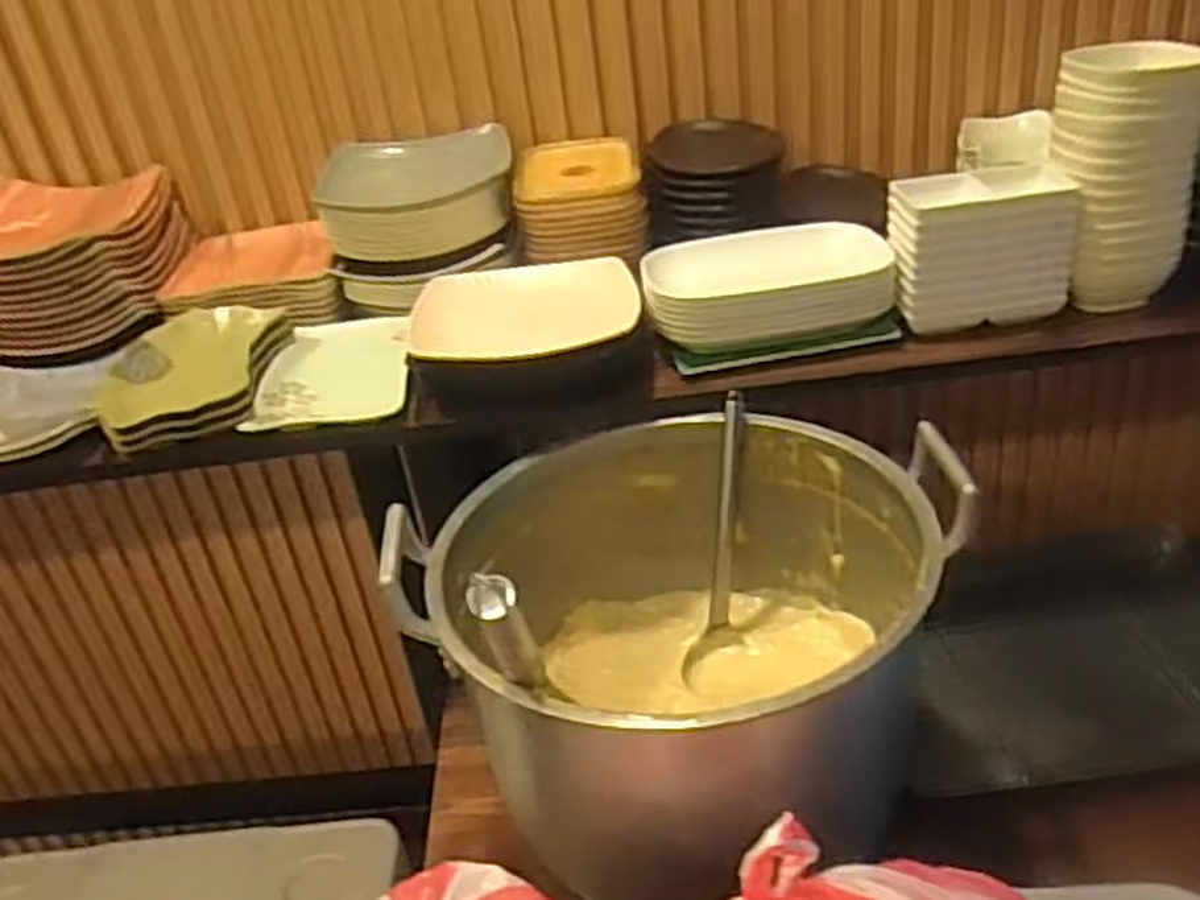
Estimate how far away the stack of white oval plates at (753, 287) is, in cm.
97.1
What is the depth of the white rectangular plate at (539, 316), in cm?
95.5
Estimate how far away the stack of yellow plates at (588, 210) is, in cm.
110.6
